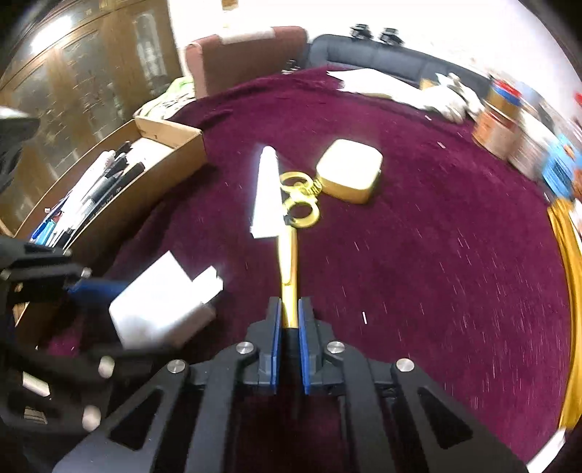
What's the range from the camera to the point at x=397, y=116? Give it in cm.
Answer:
roughly 28.8 cm
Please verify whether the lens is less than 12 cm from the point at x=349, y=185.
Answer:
no
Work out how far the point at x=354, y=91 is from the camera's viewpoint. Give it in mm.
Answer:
roughly 350 mm
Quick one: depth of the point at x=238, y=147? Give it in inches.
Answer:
roughly 9.3 in
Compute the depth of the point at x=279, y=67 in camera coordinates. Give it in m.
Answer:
roughly 1.215 m
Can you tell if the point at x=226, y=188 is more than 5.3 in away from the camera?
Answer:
yes
